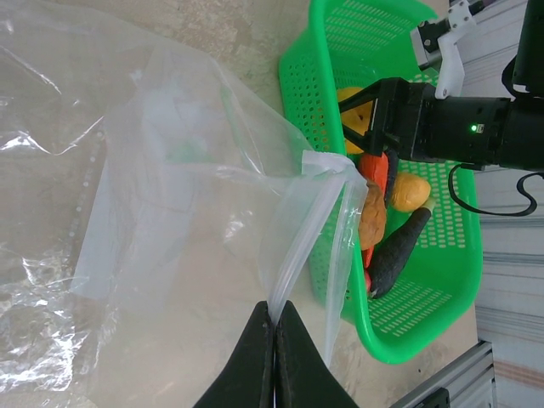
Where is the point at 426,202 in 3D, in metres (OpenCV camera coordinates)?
(0.220, 0.001, 0.459)

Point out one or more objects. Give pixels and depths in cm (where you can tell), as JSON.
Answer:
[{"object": "potato", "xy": [372, 216], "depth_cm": 36.3}, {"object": "pale zipper", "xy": [297, 248]}, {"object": "basket", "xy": [429, 285], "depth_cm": 44.7}]

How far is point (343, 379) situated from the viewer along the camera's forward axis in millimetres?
406

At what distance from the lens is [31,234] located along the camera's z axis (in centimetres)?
22.7

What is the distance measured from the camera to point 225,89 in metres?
0.329

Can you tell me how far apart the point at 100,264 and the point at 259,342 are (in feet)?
0.726

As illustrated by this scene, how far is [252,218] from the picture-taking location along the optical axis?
33.6 cm

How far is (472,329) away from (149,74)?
27.66 inches

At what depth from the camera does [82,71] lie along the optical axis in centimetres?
25.3

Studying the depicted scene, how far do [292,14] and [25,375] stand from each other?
1.403 ft

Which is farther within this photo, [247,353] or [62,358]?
[62,358]

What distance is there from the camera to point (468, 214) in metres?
0.437

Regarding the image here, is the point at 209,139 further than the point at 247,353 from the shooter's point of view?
Yes

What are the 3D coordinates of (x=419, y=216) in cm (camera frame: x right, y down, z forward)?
(20.6, 2.0, 45.1)

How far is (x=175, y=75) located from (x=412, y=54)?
1.064ft

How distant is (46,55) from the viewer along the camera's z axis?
0.238 m

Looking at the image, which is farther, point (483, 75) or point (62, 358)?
point (483, 75)

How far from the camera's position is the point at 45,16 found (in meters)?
0.240
